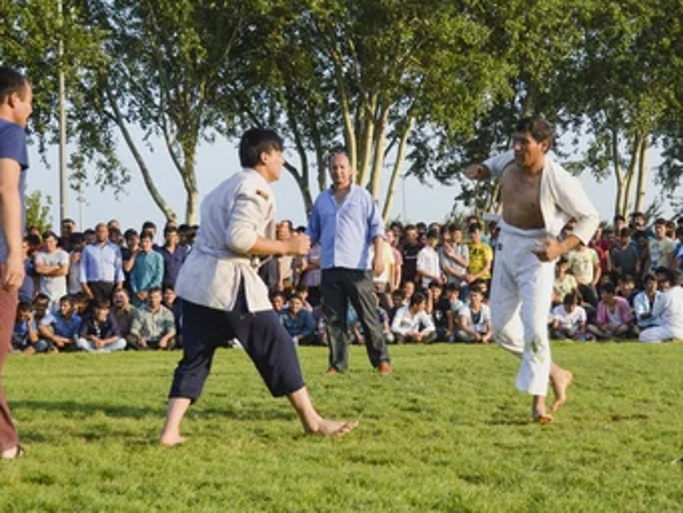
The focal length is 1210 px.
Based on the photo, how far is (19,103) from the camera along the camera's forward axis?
675 centimetres

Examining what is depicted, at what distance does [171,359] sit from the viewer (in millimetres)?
16412

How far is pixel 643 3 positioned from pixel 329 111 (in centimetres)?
917

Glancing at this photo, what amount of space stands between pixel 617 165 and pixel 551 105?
3.26 meters

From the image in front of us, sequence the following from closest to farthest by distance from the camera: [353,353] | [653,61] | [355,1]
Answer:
[353,353] < [355,1] < [653,61]

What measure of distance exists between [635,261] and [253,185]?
52.0 feet

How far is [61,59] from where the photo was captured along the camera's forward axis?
2719 cm

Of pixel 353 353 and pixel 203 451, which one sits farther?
pixel 353 353

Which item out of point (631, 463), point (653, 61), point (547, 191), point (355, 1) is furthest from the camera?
point (653, 61)

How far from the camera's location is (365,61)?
29.4 meters

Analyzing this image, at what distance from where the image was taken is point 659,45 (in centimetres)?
3352

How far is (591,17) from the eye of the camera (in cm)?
3153

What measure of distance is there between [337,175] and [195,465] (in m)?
5.34

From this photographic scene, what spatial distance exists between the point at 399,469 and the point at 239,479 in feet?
2.78

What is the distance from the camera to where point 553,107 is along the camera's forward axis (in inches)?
1390

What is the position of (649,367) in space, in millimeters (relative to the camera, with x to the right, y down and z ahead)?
(3216, 1158, 12490)

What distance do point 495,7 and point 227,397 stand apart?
68.7 feet

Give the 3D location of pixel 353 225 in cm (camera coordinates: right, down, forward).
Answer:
(12, -30, 1166)

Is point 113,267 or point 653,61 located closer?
point 113,267

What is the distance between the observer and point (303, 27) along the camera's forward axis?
99.2 feet

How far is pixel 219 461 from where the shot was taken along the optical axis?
6600mm

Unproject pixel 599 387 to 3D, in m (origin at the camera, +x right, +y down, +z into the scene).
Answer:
(2.25, 1.14, 10.46)

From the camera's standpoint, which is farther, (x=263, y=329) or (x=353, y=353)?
(x=353, y=353)
